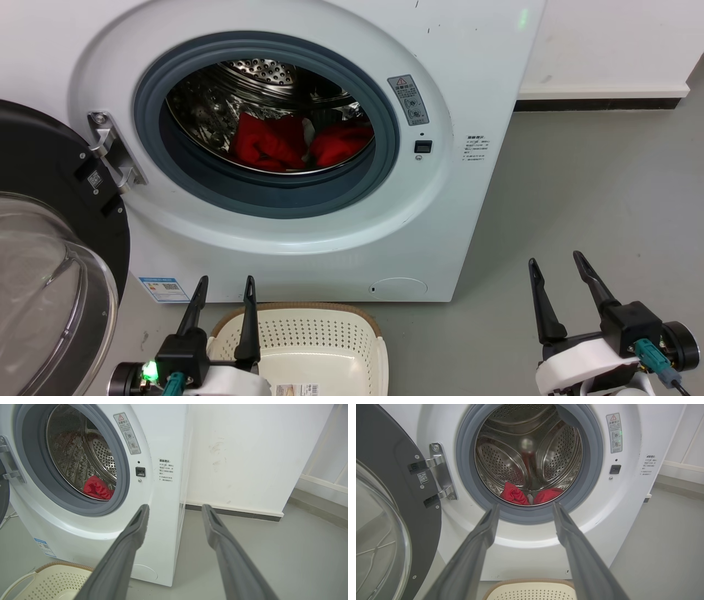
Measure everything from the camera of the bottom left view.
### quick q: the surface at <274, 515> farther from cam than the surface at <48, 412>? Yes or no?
yes

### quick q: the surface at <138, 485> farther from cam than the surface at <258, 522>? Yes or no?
no

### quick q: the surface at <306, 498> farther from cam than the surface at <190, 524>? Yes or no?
yes

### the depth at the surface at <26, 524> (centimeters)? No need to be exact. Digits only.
50

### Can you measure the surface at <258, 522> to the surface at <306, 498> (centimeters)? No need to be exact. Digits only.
66

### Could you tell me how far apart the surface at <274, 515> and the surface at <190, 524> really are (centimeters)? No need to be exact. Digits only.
60

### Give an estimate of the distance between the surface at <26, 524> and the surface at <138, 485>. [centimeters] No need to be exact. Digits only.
53

